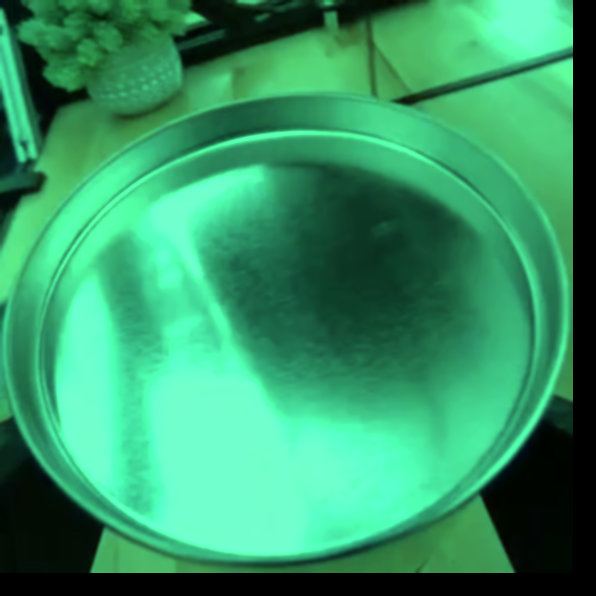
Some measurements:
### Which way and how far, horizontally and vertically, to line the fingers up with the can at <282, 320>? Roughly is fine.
4mm to the left, then 16mm up.

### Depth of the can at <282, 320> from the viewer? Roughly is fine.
98mm.

